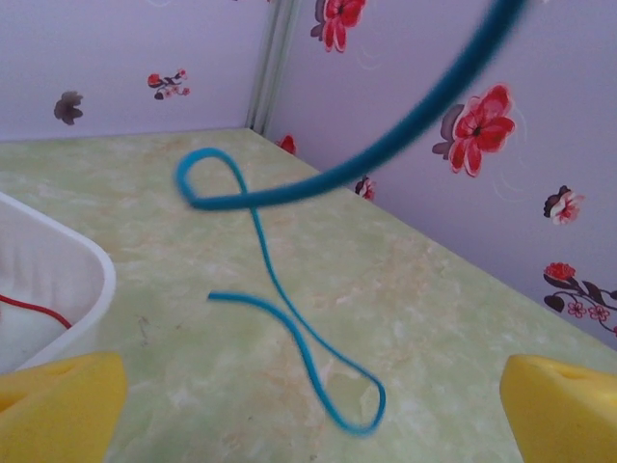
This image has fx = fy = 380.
**does the camera sit more than 4 in from point [391, 427]
(yes/no)**
Yes

**I wonder if point [2, 248] is further away from the camera than point [585, 25]. (yes/no)**
No

**Give me the range from the camera to point [180, 48]. Give it in inches. Reply in plain English.**
That's 20.9 in.

**Which would the camera see as farther away: point [580, 270] or point [243, 149]? Reply in plain English.**
It would be point [243, 149].

**How far does point [391, 427] sit from point [2, 248] (inches)? Reply in plain English.**
Roughly 10.6 in.

**How far from point [243, 149] is point [180, 48] (inches)? Reply in plain English.**
I get 6.5 in.

